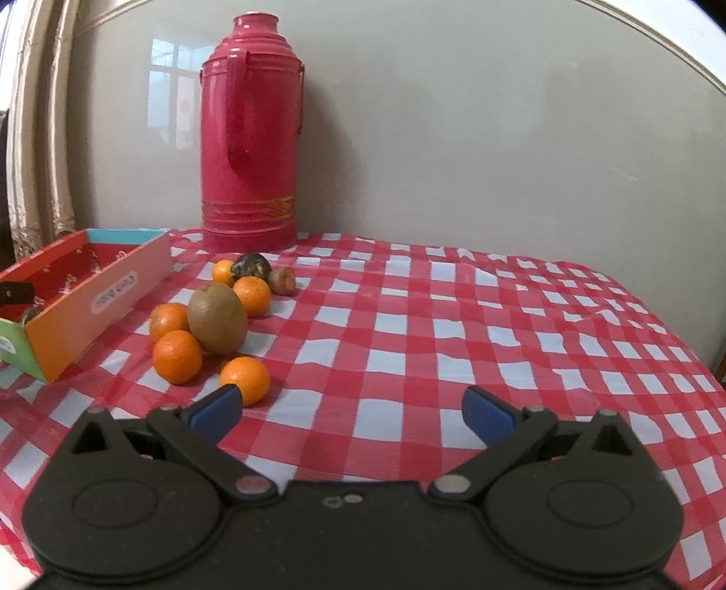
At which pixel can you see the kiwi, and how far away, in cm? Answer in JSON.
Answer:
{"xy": [218, 317], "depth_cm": 23.4}

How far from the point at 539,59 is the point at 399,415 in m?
0.59

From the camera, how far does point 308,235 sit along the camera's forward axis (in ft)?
1.78

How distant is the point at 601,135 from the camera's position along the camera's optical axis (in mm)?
424

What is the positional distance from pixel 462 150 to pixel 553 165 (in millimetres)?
169

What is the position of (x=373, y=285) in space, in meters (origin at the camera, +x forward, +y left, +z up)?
(0.392, -0.023, 0.026)

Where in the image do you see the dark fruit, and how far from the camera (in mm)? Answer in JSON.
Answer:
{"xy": [248, 268], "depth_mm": 342}

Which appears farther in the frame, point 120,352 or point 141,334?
point 141,334

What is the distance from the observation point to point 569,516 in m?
0.04

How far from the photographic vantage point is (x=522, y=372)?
25.8 cm

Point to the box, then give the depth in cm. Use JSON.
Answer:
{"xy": [108, 290], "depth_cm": 26.6}

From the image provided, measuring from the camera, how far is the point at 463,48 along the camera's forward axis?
0.41 metres

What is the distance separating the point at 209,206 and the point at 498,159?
45.9cm

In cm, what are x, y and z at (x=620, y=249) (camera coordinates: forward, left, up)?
(50.7, -52.7, 11.4)

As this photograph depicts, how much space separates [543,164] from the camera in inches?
18.68

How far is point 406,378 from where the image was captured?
251 millimetres

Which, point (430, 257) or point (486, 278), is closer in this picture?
point (486, 278)

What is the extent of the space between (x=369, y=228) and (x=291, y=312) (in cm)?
29.4

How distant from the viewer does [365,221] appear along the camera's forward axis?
566mm

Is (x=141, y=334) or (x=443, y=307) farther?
(x=443, y=307)
